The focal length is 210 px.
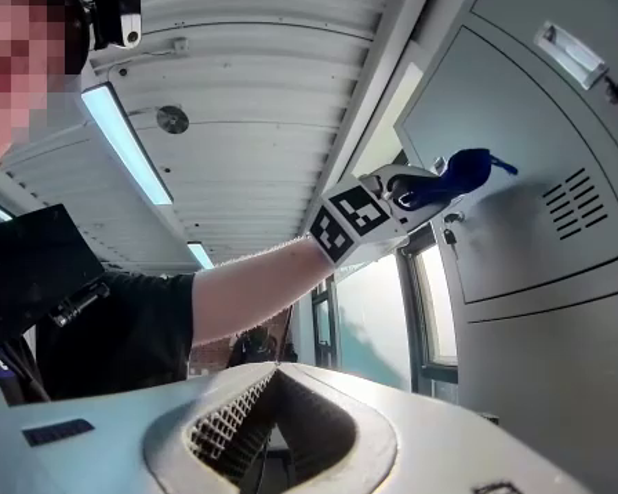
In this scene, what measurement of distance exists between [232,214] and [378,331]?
2.182 m

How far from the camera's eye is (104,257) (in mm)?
3027

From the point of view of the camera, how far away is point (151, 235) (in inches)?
105.16

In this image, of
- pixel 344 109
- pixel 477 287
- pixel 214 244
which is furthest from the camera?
pixel 214 244

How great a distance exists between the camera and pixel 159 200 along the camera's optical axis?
1.588 meters

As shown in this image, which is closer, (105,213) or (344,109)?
(344,109)

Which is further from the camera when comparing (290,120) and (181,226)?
(181,226)

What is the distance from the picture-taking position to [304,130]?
1.617 m

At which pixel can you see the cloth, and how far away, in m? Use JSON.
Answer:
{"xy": [460, 174], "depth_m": 0.246}

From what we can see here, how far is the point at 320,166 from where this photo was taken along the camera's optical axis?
2.017 m

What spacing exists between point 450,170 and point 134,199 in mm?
2820

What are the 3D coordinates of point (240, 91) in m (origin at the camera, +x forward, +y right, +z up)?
(1.232, -0.439, 1.084)

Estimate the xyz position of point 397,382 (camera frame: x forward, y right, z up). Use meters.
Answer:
(1.430, 0.743, -1.067)

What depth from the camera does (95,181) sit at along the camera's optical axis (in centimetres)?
153.7

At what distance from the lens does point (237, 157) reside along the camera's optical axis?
177.7cm

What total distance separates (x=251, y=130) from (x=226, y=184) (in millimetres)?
722

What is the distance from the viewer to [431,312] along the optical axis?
4.066 ft

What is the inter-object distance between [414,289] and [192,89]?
6.632ft
